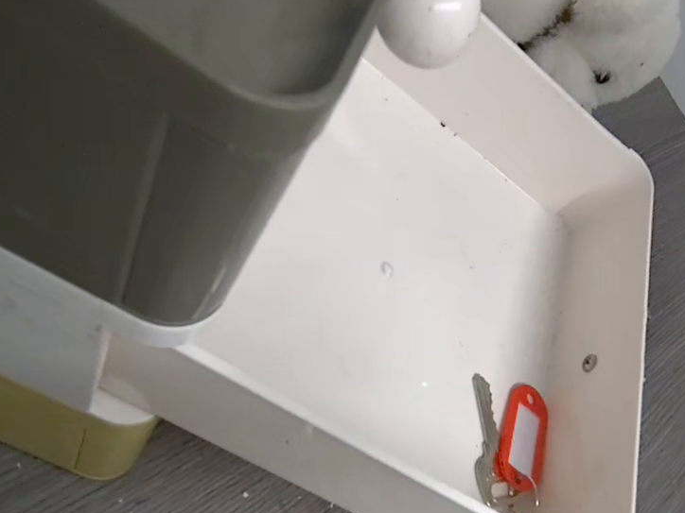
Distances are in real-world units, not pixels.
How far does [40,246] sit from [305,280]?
0.120 m

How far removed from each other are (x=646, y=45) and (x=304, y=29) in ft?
1.396

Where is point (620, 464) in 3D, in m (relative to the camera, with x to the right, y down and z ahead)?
(0.107, 0.075, 0.225)

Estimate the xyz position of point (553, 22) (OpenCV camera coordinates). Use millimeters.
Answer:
(154, -154, 464)

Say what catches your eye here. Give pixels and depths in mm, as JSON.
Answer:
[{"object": "drawer key", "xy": [514, 446], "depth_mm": 255}, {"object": "open drawer", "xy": [636, 280], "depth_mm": 275}]

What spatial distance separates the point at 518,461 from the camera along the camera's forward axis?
0.830 ft

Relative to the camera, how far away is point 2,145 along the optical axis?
0.113 m

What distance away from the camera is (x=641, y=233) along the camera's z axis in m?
0.288

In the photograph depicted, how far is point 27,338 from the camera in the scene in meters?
0.168

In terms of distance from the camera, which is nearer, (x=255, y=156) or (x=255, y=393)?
(x=255, y=156)

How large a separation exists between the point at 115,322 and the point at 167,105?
68mm

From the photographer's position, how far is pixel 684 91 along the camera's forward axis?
690 mm

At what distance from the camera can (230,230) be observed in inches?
4.46

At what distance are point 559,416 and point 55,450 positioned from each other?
20.1 cm

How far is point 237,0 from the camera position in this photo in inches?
3.93

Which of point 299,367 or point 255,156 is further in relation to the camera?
point 299,367

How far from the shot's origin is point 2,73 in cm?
10.1

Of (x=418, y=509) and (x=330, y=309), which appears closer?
(x=418, y=509)
